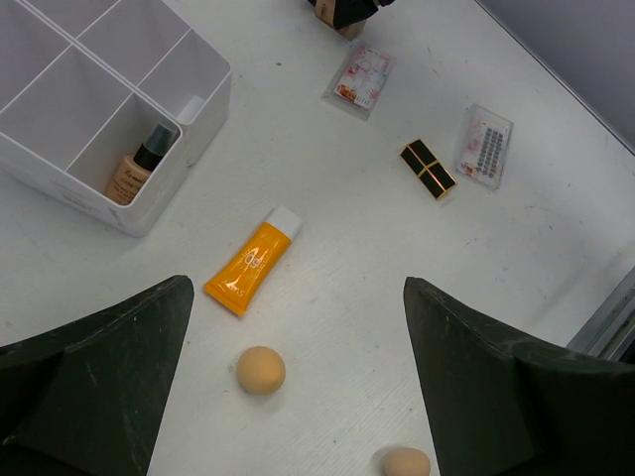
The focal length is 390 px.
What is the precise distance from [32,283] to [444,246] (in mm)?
419

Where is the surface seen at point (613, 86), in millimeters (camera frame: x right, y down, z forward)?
(482, -246, 611)

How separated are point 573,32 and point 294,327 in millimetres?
649

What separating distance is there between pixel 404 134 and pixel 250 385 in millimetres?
355

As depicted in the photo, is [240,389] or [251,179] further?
[251,179]

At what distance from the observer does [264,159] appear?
0.442 metres

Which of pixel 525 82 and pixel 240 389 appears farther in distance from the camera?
pixel 525 82

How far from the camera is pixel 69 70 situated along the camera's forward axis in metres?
0.318

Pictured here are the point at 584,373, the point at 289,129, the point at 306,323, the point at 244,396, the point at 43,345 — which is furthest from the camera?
the point at 289,129

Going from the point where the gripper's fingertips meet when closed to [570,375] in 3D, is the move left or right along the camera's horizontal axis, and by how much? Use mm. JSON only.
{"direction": "right", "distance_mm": 42}

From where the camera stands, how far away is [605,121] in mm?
608

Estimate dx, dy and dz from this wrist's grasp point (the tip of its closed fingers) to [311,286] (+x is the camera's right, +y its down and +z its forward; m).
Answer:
(0.006, 0.028, 0.248)

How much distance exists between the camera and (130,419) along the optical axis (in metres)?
0.103

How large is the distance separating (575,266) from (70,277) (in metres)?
0.563

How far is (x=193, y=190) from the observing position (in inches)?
16.10

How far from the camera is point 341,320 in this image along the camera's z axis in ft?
1.282

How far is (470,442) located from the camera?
8.7cm

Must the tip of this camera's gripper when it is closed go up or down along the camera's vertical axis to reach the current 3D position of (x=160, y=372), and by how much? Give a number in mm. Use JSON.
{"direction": "down", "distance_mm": 24}

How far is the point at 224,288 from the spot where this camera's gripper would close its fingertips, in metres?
0.228

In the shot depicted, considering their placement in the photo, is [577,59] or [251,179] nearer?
[251,179]

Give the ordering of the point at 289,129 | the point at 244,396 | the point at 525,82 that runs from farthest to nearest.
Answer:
the point at 525,82
the point at 289,129
the point at 244,396

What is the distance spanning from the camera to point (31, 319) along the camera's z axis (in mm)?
332

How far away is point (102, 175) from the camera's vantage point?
13.36 inches

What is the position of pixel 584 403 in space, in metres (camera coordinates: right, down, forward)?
(0.036, 0.021, 0.050)

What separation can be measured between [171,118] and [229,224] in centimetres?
11.7

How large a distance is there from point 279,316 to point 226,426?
10.7 centimetres

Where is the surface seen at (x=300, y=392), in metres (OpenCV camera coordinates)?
(-0.009, 0.138, 0.357)
